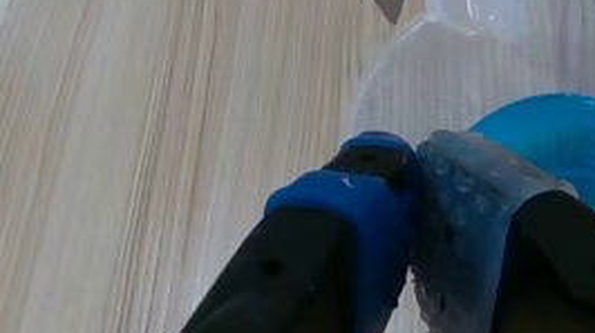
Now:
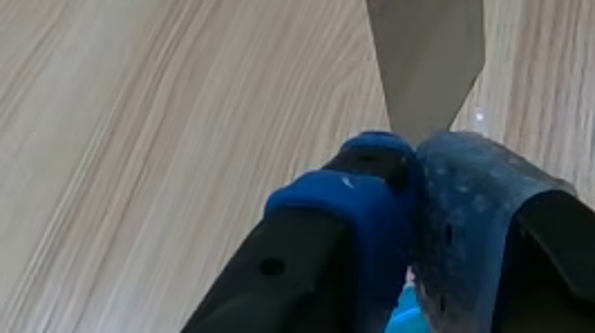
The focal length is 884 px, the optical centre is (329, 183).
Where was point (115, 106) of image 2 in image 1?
[168, 42]
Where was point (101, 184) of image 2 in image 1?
[174, 118]
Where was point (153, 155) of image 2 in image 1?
[213, 76]
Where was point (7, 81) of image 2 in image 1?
[67, 51]
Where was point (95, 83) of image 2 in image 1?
[144, 27]
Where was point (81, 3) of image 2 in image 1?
out of view
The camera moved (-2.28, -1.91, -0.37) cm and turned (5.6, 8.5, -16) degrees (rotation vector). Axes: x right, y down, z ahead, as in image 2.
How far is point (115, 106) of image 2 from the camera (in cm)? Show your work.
Same point in image 1: (168, 42)
Lens distortion: small
Without the rotation = (168, 42) rotated by (-5.6, -8.5, 16) degrees = (67, 67)
Shift in x = 67 − 115 = -48 px
Pixels from centre = 67 − 329 = -262 px
Depth = (focal length × move right − pixels from centre × move ahead) / shift = (884 × (-2.28) − (-262) × (-0.37)) / (-48) = (-2015.52 − 96.94) / (-48) = -2112.46 / (-48) = 44.0 cm
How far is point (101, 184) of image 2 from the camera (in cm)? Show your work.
Same point in image 1: (174, 118)
Lens distortion: small
Without the rotation = (174, 118) rotated by (-5.6, -8.5, 16) degrees = (50, 143)
Shift in x = 50 − 101 = -51 px
Pixels from centre = 50 − 329 = -279 px
Depth = (focal length × move right − pixels from centre × move ahead) / shift = (884 × (-2.28) − (-279) × (-0.37)) / (-51) = (-2015.52 − 103.23) / (-51) = -2118.75 / (-51) = 41.5 cm
